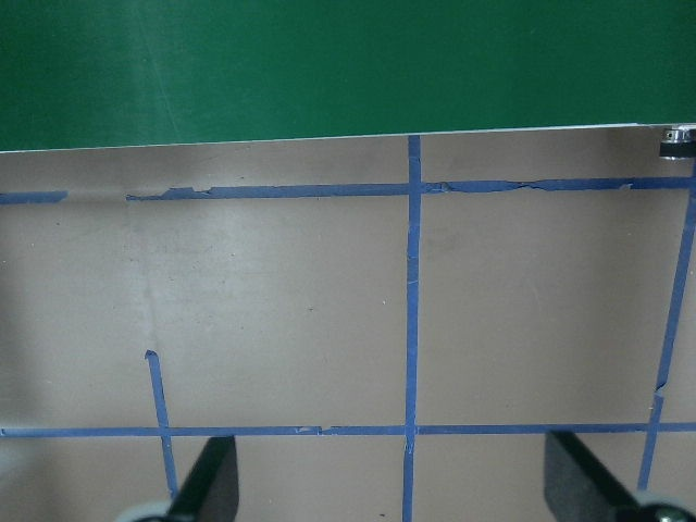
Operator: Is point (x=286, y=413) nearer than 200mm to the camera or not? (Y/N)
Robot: N
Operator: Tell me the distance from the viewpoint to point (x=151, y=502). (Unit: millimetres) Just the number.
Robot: 528
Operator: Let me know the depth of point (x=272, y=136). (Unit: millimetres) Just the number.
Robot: 347
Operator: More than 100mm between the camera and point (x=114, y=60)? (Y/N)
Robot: Y
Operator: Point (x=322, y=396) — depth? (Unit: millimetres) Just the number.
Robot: 488
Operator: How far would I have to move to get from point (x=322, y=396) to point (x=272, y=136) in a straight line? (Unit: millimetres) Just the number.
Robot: 261
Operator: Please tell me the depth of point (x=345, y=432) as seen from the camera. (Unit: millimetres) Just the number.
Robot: 498
